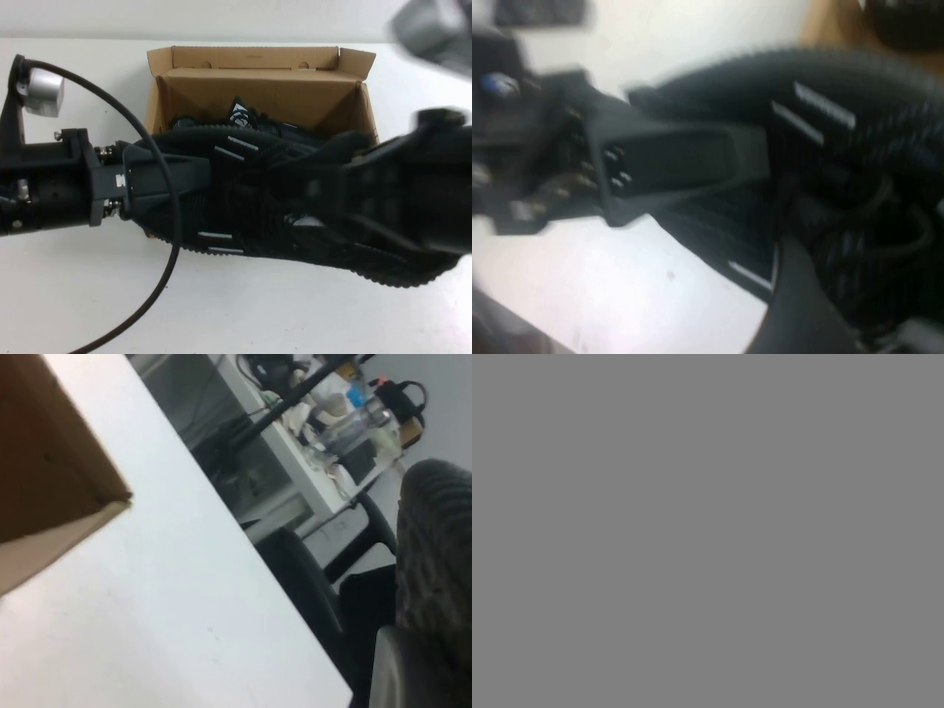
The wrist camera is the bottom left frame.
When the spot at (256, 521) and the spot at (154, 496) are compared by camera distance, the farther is the spot at (256, 521).
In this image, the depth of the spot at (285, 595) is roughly 81.5 cm.
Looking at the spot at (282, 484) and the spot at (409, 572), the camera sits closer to the spot at (409, 572).
